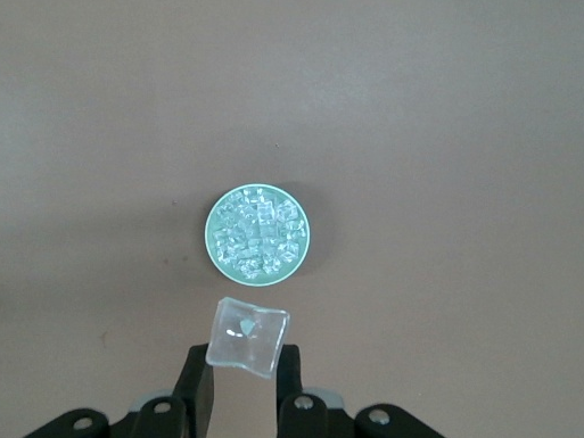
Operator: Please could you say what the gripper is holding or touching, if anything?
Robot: A clear, squarish, translucent object
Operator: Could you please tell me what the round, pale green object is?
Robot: A small bowl
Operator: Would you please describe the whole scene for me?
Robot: A camera looks down on a plain greyish-brown surface with a small round container filled with clear, ice-like pieces. Below it is a larger clear, squarish object beside the dark fingers of a gripper, which reach in from the bottom edge.
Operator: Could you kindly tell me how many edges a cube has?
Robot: A cube has twelve edges.
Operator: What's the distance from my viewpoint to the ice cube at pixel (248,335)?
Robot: The depth of the ice cube at pixel (248,335) is 16.6 centimetres.
